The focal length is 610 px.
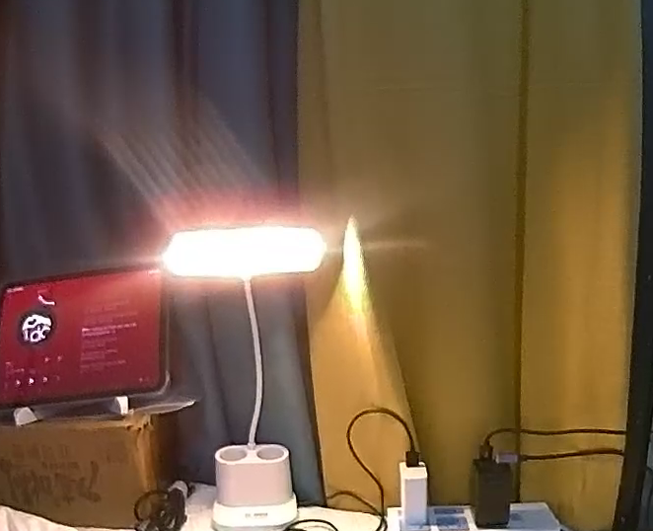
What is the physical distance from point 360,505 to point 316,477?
0.065m

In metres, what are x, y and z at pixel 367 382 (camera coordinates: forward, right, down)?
(0.639, 0.043, 0.124)

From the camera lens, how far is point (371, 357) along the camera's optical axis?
2.061ft

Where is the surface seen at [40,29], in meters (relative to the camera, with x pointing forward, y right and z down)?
(0.755, -0.417, -0.355)

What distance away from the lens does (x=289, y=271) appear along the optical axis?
64.2 centimetres

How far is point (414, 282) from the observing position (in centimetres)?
61.2

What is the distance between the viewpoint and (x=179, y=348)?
2.362 feet

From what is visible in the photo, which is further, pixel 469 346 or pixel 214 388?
pixel 214 388

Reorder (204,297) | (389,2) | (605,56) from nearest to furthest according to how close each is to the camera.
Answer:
(605,56)
(389,2)
(204,297)

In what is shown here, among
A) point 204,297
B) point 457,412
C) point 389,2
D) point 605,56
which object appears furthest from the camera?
point 204,297

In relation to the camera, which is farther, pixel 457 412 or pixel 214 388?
pixel 214 388

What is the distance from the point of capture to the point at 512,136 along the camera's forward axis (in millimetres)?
590

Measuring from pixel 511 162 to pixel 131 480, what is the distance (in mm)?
533

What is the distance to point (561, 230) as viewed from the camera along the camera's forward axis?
1.799 ft

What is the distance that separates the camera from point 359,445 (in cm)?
66.6

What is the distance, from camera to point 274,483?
2.250ft

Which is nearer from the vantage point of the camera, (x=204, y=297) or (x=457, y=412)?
(x=457, y=412)

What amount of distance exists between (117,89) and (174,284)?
265 millimetres

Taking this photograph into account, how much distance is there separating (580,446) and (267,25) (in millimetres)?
565

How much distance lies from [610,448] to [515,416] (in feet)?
0.367

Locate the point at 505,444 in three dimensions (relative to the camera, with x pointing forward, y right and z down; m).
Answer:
(0.616, 0.193, 0.192)

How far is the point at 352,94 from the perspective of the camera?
580mm

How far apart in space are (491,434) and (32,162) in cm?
71.8
